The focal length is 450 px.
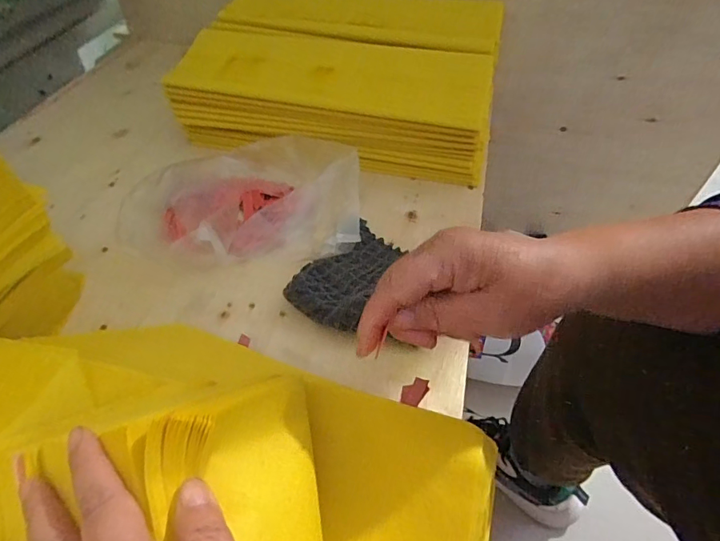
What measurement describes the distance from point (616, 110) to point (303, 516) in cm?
73.5

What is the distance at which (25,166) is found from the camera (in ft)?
1.730

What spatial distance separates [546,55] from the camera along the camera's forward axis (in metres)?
0.673

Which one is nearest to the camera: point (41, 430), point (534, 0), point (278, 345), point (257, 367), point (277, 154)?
point (41, 430)

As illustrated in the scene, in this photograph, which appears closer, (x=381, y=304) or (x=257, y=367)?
(x=381, y=304)

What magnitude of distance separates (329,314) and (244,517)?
0.628 ft

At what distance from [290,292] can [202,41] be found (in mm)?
372

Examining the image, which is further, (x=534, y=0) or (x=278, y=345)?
(x=534, y=0)

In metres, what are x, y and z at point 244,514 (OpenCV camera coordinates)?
(-0.053, 0.111, 0.201)

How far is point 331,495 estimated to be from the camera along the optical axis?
27.0 cm

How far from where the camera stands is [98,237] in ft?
1.523

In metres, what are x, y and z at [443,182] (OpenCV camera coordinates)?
(0.095, -0.103, 0.533)

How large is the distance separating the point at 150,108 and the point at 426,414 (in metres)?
0.604

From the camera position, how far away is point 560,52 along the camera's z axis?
2.195 ft

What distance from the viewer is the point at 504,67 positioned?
69.0 centimetres

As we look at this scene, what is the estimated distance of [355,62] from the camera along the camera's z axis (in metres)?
0.529

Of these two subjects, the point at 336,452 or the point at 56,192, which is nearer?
the point at 336,452

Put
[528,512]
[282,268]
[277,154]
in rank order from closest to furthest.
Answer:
[282,268] → [277,154] → [528,512]

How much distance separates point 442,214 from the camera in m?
0.504

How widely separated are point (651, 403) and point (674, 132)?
1.657ft

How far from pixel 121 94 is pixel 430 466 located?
0.703m

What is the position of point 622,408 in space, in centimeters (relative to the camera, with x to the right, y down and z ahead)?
(23.0, 12.2, 41.5)

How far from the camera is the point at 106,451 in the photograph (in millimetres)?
192
